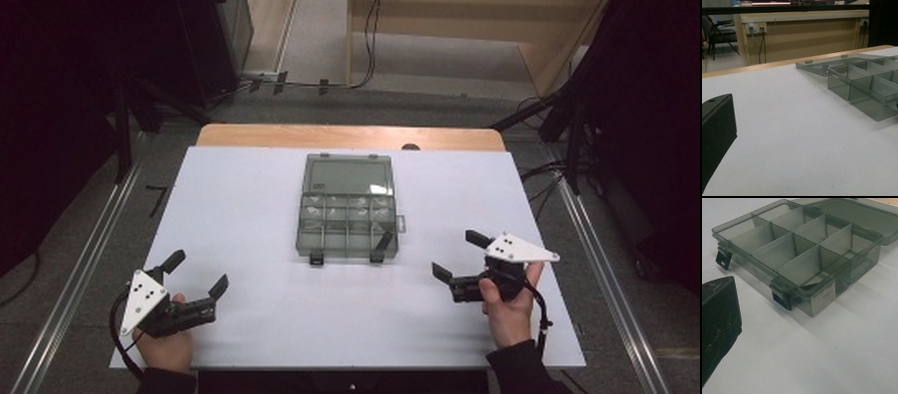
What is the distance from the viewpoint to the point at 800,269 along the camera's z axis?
24.7 centimetres

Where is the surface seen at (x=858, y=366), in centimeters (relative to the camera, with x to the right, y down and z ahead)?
(5.1, 6.1, 18.2)

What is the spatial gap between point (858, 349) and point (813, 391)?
0.174 feet

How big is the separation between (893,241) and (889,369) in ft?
0.601

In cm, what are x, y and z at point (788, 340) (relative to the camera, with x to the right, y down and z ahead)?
(-1.0, 4.3, 21.3)

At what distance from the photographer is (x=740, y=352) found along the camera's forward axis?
8.39 inches

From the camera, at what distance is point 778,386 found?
18.4 centimetres

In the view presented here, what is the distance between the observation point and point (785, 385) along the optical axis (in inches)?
7.22

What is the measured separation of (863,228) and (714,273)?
20.7cm

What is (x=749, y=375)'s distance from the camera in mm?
196

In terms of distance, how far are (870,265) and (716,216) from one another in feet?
1.084

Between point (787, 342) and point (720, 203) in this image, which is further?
point (720, 203)

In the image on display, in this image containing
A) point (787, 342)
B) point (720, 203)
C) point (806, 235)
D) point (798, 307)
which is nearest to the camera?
point (787, 342)

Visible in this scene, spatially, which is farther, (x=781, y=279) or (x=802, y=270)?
(x=802, y=270)

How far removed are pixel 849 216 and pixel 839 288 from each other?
189 millimetres

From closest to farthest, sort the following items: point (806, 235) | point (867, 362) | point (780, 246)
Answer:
point (867, 362) → point (780, 246) → point (806, 235)

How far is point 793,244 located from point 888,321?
15.8 centimetres

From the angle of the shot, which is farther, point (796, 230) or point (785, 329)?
point (796, 230)

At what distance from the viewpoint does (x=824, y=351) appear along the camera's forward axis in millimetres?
198

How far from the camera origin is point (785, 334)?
8.61 inches

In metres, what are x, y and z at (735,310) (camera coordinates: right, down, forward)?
(-0.025, 0.006, 0.090)

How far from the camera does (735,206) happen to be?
467 millimetres

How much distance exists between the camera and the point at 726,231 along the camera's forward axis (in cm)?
32.0
